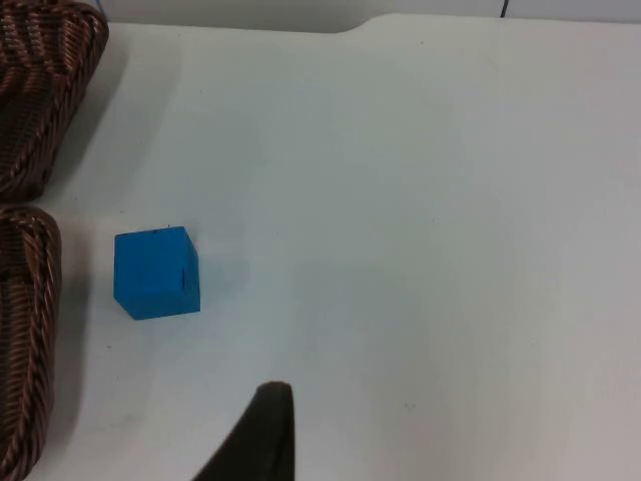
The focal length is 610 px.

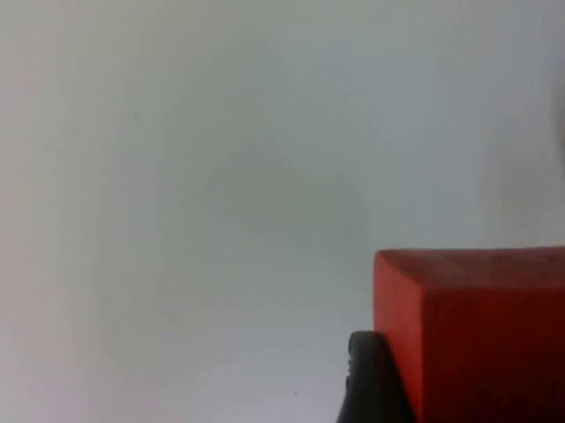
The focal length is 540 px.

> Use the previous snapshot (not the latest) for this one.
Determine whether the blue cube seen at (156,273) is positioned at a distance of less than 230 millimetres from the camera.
Nope
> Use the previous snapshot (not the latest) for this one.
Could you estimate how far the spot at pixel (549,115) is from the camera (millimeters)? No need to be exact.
529
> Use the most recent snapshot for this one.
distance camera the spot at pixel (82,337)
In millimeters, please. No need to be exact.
296
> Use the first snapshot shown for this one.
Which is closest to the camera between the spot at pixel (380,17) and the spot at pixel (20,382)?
spot at pixel (20,382)
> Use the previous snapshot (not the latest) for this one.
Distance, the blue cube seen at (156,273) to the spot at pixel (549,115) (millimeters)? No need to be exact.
354
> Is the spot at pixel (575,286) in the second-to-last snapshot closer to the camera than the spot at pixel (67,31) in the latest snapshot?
Nope
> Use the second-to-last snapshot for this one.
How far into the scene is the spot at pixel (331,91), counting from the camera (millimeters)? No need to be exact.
551
